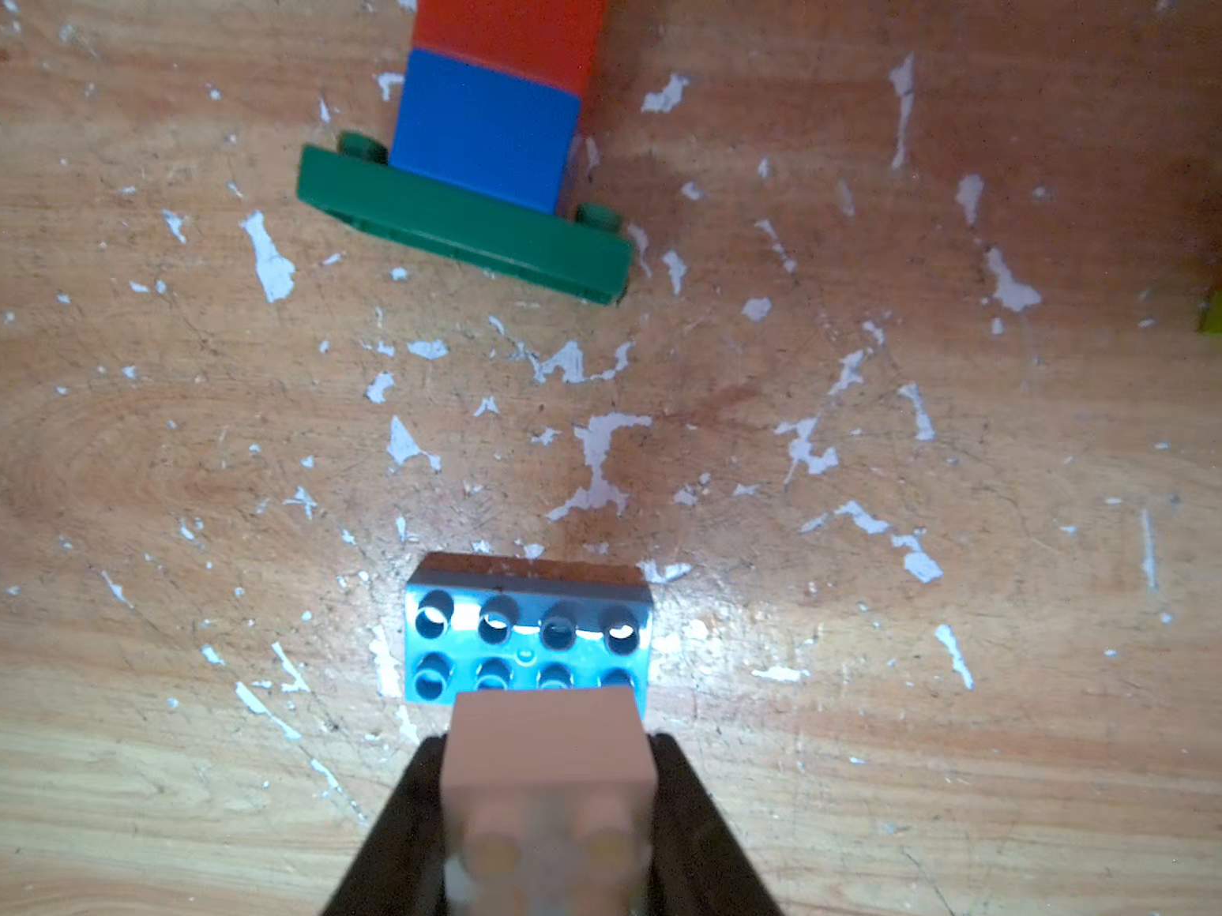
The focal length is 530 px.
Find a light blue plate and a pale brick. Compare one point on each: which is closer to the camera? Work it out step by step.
Light blue plate: pixel (528, 637), depth ~ 13.4 cm
Pale brick: pixel (550, 763), depth ~ 7.5 cm
Depths: 7.5 < 13.4
Closer: pale brick
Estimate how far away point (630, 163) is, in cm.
12.5
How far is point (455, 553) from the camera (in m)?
0.145
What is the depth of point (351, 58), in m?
0.124
